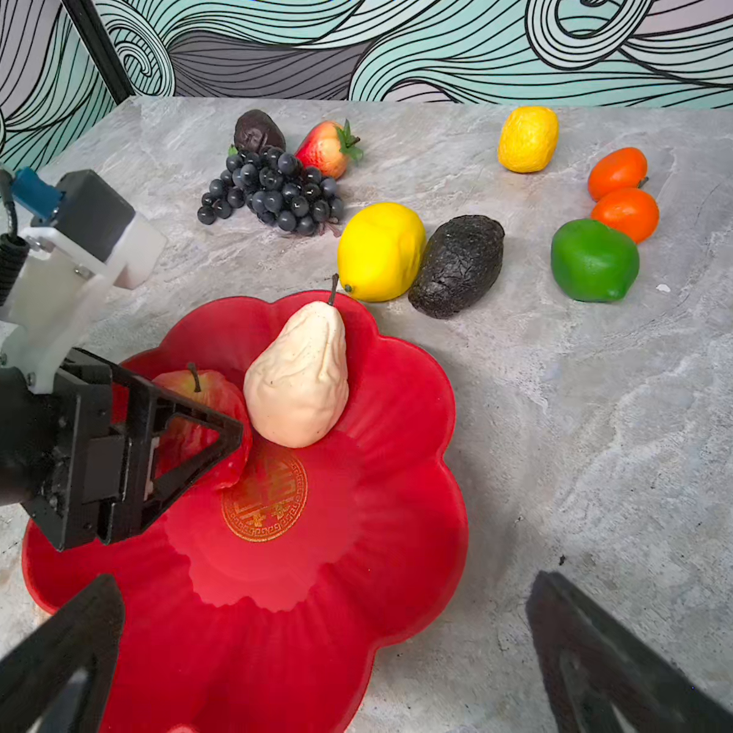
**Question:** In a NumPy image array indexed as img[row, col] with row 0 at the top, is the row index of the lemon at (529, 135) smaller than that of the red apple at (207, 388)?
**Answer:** Yes.

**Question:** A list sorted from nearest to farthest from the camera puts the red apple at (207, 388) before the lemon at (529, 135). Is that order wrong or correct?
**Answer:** Correct.

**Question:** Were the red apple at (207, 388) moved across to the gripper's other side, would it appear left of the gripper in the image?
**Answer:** No.

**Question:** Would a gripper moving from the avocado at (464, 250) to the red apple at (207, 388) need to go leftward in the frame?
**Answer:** Yes.

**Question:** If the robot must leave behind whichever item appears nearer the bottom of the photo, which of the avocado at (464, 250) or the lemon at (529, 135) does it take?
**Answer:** The lemon.

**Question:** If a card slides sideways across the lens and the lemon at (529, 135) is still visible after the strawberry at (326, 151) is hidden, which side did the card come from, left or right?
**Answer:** Left.

